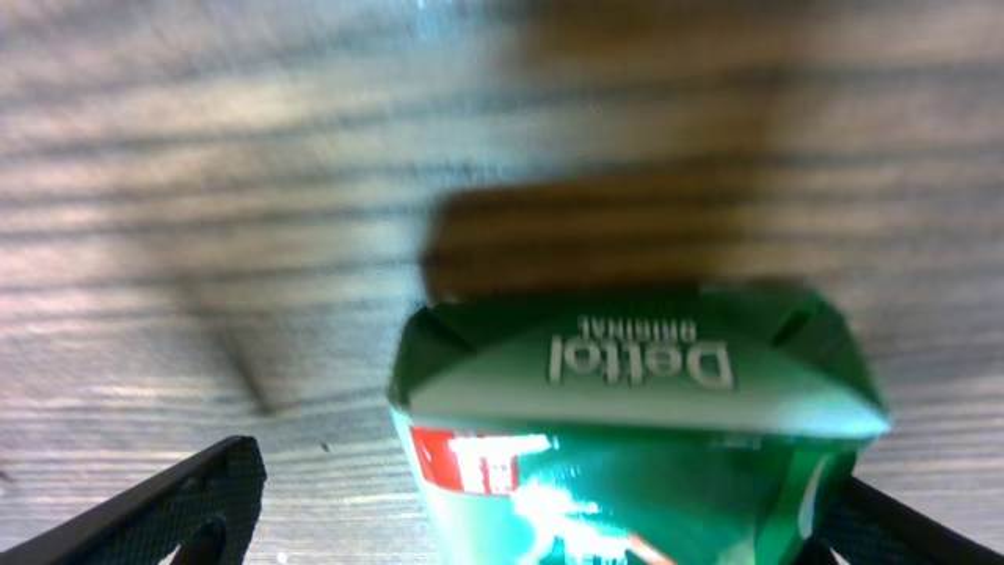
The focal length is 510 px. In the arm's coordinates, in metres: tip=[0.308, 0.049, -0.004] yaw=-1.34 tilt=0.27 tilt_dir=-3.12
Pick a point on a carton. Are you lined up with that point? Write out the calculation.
Carton: at (636, 429)
Going straight down, the gripper lands at: (498, 438)
Gap right in the image ≈ 0.018 m
Gap up in the image ≈ 0.036 m
Image right, in the arm's axes = (cos(yaw), sin(yaw)) = (cos(-1.34), sin(-1.34)) = (0.229, -0.973)
Image up, in the arm's axes = (-sin(yaw), cos(yaw)) = (0.973, 0.229)
Move = gap right · image right + gap up · image up = 0.018 · (0.229, -0.973) + 0.036 · (0.973, 0.229) = (0.039, -0.009) m
Goal = tip + move = (0.308, 0.049) + (0.039, -0.009) = (0.347, 0.040) m
Length of the move = √(0.039² + (-0.009)²) = 0.040 m
Lined up (within 0.02 m)? 0.040 ≥ 0.02, so no
